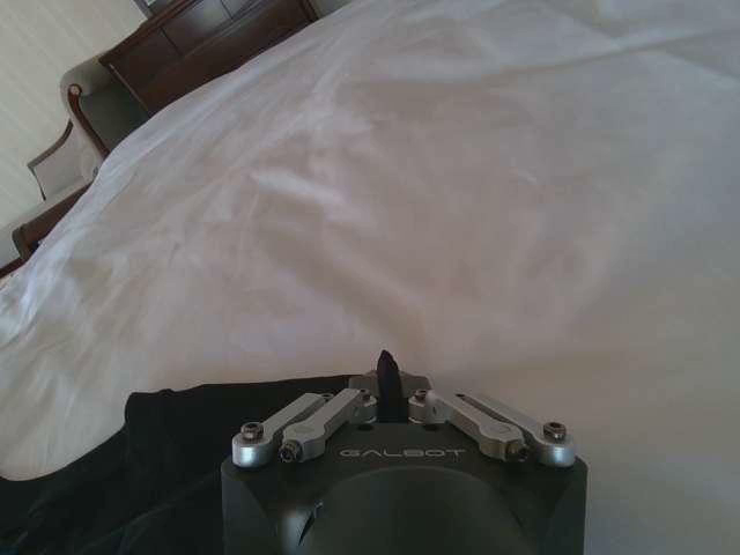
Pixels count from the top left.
Operator: Between the point at (194, 386) and the point at (717, 332), what's closest to the camera?
Robot: point at (717, 332)
Operator: Quick one: depth of the point at (215, 387)? Use m. Number only.
Robot: 0.26
Operator: How far do you reckon the point at (593, 377) is from the point at (582, 19)? Use m. Number only.
Robot: 0.33
Operator: Please determine whether the point at (681, 475) is closer to the camera than the point at (503, 183).
Robot: Yes
Operator: Depth estimate for the point at (593, 377), please. Use m. Number only.
Robot: 0.17
Operator: Report the depth value at the point at (582, 19). Use m. Number only.
Robot: 0.36
